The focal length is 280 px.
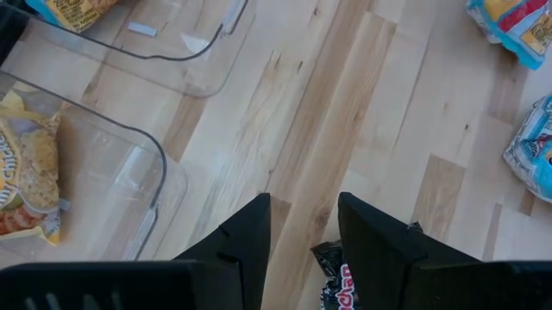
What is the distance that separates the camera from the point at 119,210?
292 mm

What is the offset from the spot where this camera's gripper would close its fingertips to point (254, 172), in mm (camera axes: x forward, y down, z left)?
(199, -3, 37)

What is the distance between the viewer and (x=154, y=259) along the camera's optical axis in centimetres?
28.4

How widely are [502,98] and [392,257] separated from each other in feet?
1.28

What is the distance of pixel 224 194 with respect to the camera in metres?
0.30

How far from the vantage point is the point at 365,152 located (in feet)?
1.05

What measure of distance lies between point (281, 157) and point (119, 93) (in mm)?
198

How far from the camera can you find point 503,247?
313 mm

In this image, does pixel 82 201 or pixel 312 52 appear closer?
pixel 82 201

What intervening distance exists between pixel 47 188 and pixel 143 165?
8.5cm

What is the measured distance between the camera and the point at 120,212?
0.956ft

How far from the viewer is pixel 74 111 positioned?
307 millimetres

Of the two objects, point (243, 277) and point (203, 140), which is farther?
point (203, 140)

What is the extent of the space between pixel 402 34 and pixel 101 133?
0.38m

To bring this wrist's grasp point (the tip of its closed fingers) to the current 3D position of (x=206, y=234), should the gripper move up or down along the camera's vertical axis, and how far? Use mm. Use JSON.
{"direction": "down", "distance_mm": 62}

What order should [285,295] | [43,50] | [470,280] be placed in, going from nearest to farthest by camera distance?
1. [470,280]
2. [285,295]
3. [43,50]

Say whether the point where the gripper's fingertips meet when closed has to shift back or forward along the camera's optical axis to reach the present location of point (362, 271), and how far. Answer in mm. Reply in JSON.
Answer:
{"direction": "back", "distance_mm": 26}

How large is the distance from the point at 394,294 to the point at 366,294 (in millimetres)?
19

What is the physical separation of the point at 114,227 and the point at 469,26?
1.610 ft

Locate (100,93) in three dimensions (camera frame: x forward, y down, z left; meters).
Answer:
(0.313, -0.073, 0.201)

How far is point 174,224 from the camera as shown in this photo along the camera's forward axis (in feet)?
0.96

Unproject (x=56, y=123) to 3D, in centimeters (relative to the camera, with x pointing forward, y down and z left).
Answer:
(29.0, -3.6, 23.3)

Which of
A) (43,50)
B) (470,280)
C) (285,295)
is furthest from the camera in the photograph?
(43,50)

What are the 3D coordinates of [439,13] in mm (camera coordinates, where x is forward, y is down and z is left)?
(359, -189, -209)

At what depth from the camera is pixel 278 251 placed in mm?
295

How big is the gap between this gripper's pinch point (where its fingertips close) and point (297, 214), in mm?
199

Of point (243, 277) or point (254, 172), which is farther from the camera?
point (254, 172)
